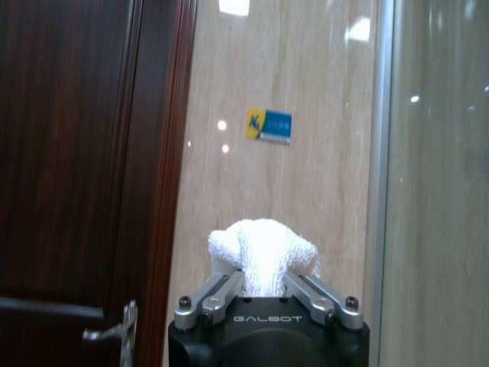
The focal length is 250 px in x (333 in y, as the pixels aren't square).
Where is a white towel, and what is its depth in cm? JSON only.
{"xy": [262, 248], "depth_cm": 18.2}
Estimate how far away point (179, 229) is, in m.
0.63
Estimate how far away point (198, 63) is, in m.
0.67
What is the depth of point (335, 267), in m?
0.65
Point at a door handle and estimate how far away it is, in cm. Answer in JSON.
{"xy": [124, 330], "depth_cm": 67.4}
